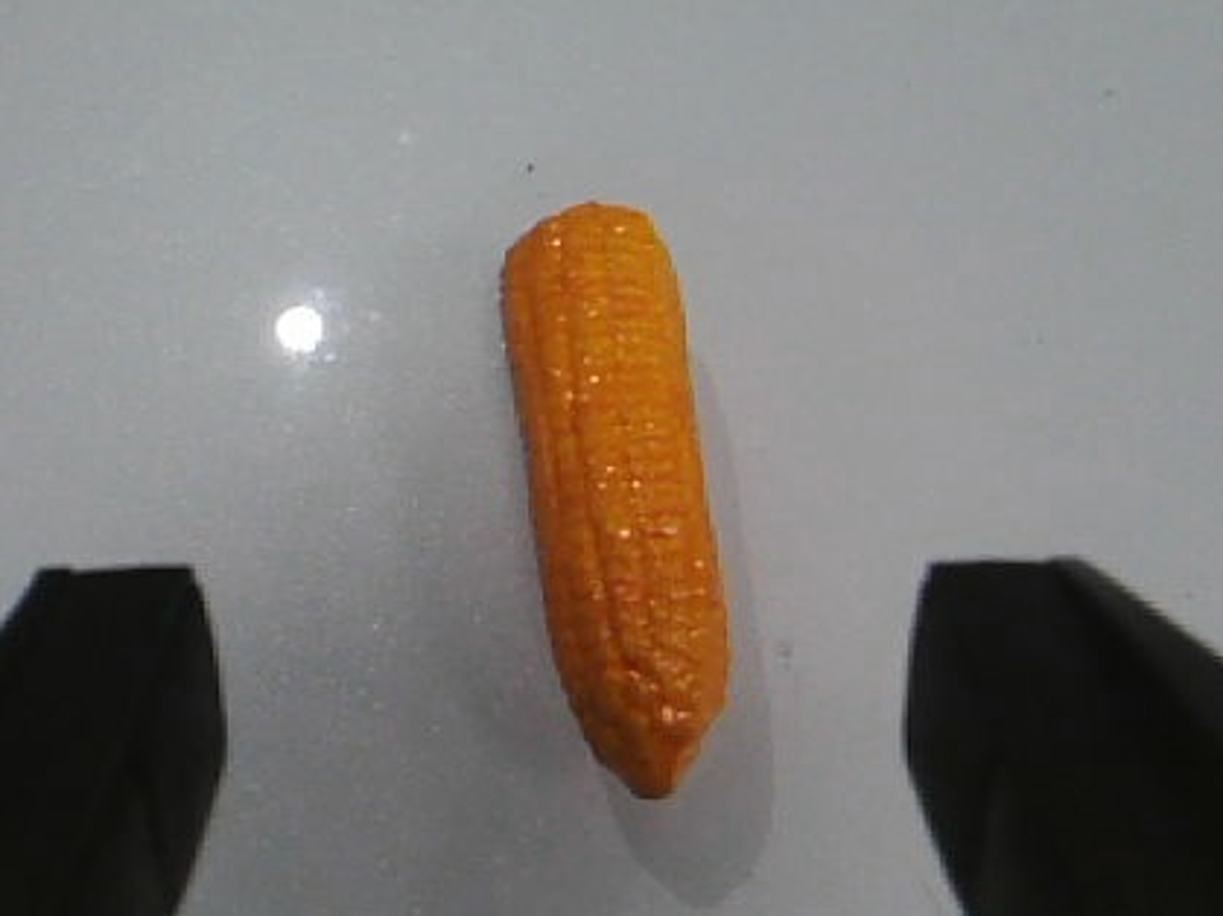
**Question:** Width across the corn at (617, 500), please.
A. 39 millimeters B. 21 millimeters C. 6 millimeters D. 11 millimeters
**Answer:** A

**Question:** How long is the corn at (617, 500)?
A. 85 millimeters B. 136 millimeters
**Answer:** B

